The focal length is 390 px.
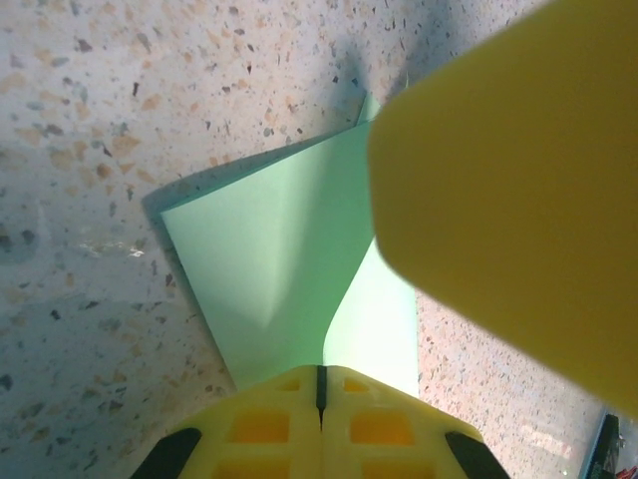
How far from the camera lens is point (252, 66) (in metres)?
0.091

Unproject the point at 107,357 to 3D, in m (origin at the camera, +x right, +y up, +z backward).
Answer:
(-0.040, -0.023, -0.073)

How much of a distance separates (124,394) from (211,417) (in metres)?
0.024

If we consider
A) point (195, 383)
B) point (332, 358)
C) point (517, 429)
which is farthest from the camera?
point (517, 429)

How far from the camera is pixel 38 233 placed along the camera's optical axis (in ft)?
0.212

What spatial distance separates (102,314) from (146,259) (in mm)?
13

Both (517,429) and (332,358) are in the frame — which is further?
(517,429)

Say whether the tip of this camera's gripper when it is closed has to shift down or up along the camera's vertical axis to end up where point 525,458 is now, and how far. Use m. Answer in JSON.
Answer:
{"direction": "down", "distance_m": 0.110}

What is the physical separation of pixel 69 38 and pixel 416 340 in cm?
13.7

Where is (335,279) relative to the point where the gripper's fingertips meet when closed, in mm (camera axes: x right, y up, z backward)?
(4, 22, -22)

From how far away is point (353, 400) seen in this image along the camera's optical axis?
70 mm

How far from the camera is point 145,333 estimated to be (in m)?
0.078

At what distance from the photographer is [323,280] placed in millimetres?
111

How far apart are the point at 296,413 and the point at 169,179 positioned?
52mm

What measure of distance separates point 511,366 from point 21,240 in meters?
0.239

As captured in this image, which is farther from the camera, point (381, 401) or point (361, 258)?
point (361, 258)

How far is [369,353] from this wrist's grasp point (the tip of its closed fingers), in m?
0.040

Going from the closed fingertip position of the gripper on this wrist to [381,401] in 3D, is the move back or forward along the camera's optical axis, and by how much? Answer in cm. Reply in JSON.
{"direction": "back", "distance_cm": 2.3}

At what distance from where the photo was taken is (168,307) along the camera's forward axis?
81mm

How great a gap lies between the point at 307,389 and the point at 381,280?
0.205ft

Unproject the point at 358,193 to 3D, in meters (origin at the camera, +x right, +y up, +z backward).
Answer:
(0.012, 0.014, -0.118)

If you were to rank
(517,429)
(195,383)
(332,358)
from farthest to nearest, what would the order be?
(517,429), (332,358), (195,383)

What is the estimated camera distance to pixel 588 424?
0.381m

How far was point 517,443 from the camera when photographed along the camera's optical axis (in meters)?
0.240

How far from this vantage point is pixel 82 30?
0.220 ft

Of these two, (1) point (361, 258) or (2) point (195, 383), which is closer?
(2) point (195, 383)

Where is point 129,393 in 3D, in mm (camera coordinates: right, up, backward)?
(-38, -31, -76)
